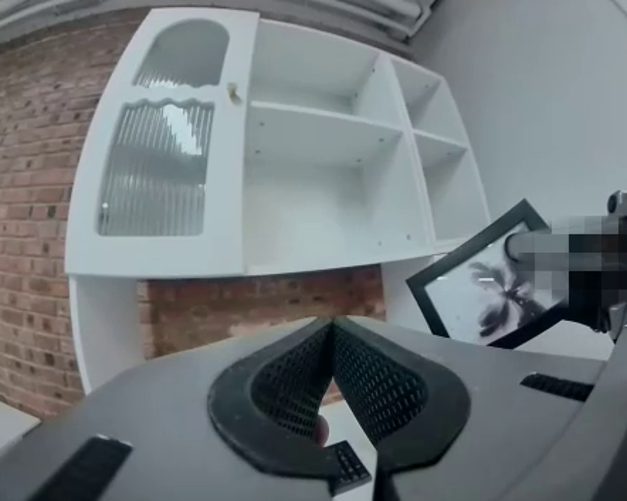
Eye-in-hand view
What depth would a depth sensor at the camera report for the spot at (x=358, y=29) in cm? 86.7 cm
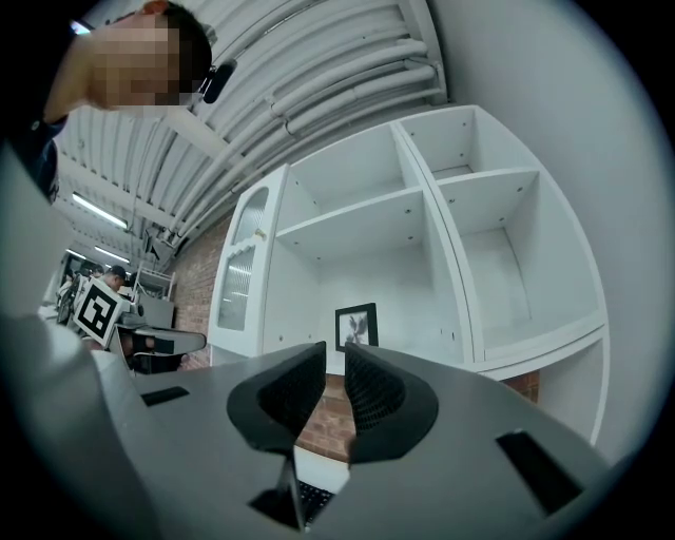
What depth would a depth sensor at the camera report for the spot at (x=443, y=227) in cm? 23.9 cm
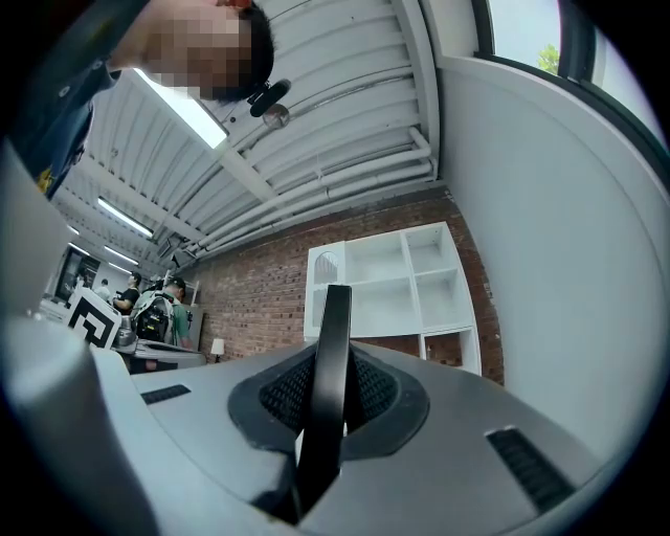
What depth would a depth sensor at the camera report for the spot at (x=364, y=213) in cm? 157.6 cm
